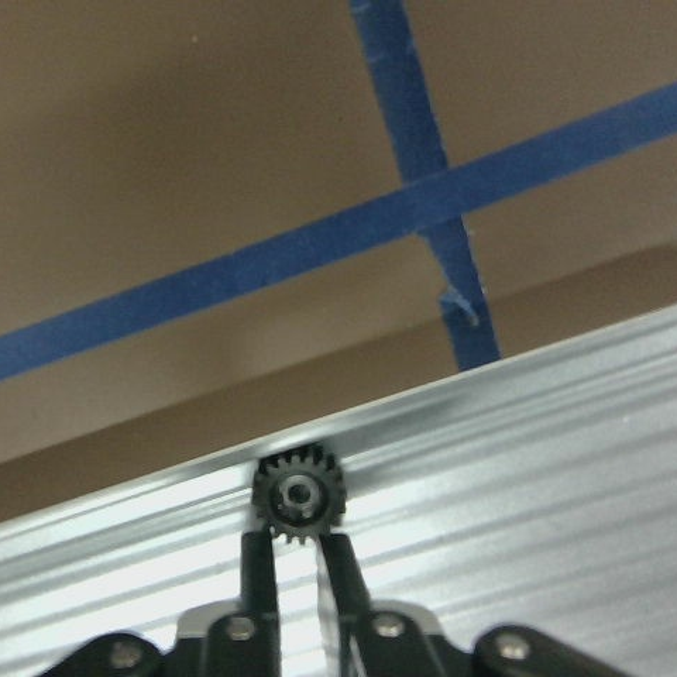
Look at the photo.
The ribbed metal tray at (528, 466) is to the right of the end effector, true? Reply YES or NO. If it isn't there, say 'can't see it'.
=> YES
